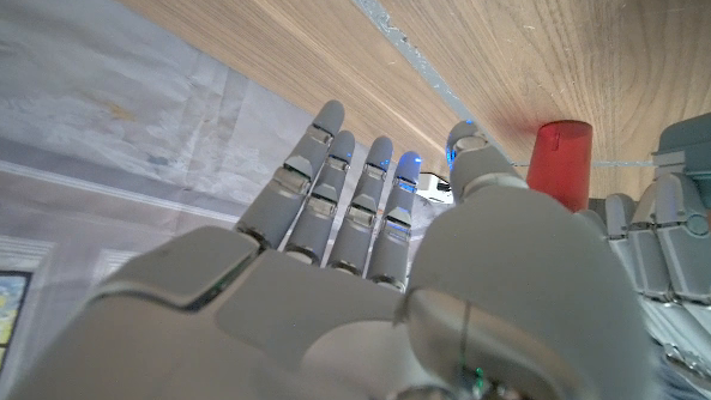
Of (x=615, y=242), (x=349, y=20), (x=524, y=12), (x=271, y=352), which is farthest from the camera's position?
(x=349, y=20)

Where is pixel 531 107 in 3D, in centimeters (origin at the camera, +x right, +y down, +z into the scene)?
(20.7, -10.0, 31.5)

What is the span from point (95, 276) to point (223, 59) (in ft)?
0.983

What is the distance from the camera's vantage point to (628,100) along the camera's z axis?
264mm

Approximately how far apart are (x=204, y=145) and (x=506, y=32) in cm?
38.1

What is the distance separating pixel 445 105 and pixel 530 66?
114mm

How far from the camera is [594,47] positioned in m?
0.219

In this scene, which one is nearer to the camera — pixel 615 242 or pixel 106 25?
pixel 615 242

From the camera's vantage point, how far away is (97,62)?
1.021ft

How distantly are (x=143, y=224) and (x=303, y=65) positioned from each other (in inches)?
10.87

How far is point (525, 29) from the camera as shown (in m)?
0.219

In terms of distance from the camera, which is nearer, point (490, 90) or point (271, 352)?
point (271, 352)

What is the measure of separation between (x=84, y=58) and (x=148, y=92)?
0.193 feet

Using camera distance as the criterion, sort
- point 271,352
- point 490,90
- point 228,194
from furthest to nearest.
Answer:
point 228,194 > point 490,90 > point 271,352

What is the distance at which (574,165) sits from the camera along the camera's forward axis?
1.017 feet

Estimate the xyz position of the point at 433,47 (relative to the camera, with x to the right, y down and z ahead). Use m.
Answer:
(0.076, -0.137, 0.264)

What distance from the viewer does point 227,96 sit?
40.8 centimetres

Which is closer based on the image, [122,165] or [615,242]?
[615,242]

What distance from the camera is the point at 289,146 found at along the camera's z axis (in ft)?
1.569

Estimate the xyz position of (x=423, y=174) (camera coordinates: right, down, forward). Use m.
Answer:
(0.182, -0.062, 0.707)

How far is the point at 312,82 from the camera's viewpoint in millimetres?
388

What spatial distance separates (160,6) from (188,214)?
22.9 cm

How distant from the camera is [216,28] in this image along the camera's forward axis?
322 millimetres
